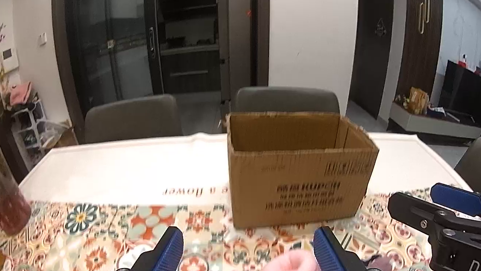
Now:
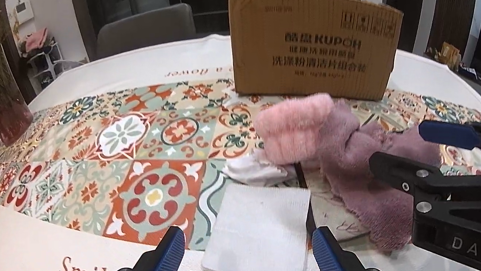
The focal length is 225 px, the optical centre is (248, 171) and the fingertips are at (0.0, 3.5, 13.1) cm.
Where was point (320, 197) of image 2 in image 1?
out of view
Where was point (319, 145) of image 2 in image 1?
out of view
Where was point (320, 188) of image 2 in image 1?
out of view
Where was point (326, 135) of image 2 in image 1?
out of view
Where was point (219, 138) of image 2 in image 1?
out of view
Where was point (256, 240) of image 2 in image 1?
out of view
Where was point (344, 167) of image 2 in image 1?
out of view
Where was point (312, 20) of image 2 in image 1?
[301, 173]
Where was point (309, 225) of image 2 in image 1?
out of view
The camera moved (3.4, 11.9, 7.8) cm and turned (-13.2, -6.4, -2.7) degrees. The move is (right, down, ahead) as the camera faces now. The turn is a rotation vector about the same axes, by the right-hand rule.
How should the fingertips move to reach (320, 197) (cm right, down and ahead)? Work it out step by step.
In image 1: out of view, so can't triangulate
Depth ≈ 17.9 cm
Right of the camera ≈ 6.0 cm
Down from the camera ≈ 2.2 cm
Offset = (right, down, depth) − fingertips = (6.0, 2.2, 17.9) − (0.0, 3.5, 13.1) = (6.0, -1.3, 4.8) cm
If I closed now, would that point be between the fingertips? no
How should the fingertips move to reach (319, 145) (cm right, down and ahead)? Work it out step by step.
In image 1: out of view, so can't triangulate
Depth ≈ 17.2 cm
Right of the camera ≈ 5.7 cm
Down from the camera ≈ -2.1 cm
Offset = (right, down, depth) − fingertips = (5.7, -2.1, 17.2) − (0.0, 3.5, 13.1) = (5.7, -5.6, 4.1) cm
If I closed now, would that point be between the fingertips? no
